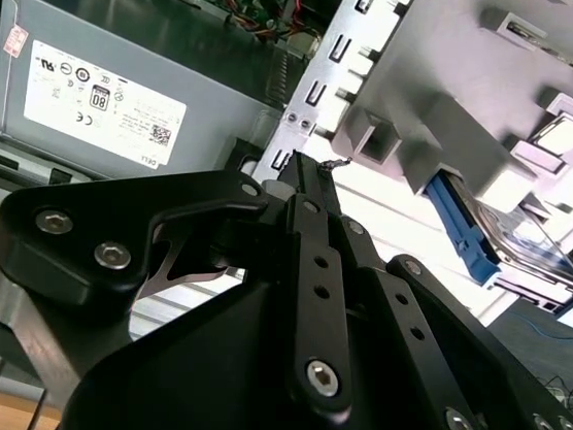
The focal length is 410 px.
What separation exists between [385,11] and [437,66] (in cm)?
6.2

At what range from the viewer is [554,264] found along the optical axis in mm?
288

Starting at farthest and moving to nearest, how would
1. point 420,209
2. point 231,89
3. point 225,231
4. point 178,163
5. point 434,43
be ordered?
point 420,209, point 434,43, point 178,163, point 231,89, point 225,231

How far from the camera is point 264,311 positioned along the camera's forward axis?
0.272ft

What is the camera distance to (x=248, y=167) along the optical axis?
0.21 meters

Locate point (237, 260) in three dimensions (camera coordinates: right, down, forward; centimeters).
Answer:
(-1.3, 1.2, 11.0)

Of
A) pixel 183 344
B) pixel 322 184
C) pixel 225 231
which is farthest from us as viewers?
pixel 322 184

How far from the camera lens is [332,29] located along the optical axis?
16.8cm

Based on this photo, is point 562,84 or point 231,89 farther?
point 562,84

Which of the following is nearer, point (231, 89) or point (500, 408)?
point (500, 408)

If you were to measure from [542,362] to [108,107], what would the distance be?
2122 millimetres

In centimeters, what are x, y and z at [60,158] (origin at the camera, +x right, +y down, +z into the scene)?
(-12.4, -3.1, 21.8)

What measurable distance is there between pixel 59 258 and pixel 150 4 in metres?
0.24

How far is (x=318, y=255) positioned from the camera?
96 millimetres

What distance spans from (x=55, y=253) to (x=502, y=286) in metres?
0.28

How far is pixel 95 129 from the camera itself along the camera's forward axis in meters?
0.21

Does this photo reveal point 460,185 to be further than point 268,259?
Yes

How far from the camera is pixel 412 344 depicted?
3.14 inches

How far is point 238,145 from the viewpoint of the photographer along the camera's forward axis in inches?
8.12

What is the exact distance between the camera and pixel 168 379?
0.06m

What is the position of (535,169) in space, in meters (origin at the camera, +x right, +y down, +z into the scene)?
(0.233, -0.043, 0.384)

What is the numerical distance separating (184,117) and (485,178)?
176 millimetres
